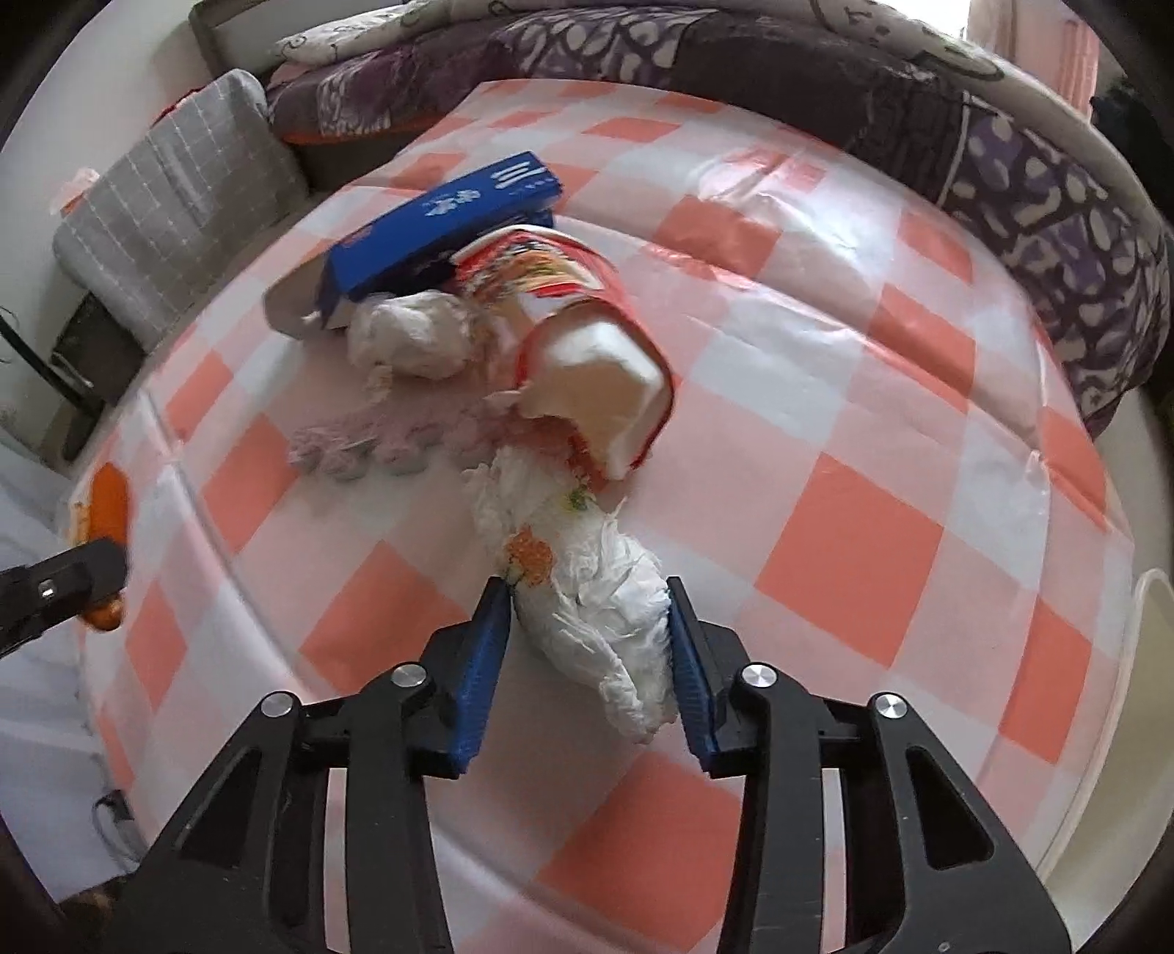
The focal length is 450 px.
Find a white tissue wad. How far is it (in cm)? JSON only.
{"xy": [588, 597], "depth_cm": 10.6}
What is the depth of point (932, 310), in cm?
16.5
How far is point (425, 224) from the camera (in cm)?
15.9
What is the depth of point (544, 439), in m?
0.13
